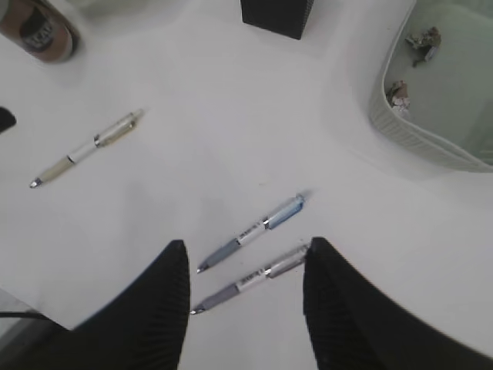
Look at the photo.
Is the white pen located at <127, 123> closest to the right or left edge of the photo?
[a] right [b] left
b
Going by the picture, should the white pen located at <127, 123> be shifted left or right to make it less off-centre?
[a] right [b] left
a
